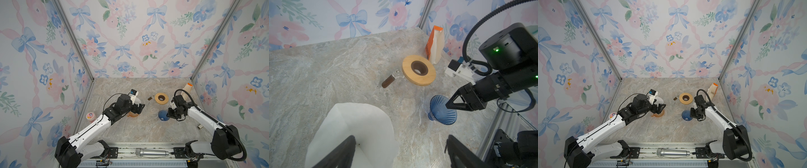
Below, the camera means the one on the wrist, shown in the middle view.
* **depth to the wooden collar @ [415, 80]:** 28.5 cm
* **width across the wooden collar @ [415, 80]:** 11.8 cm
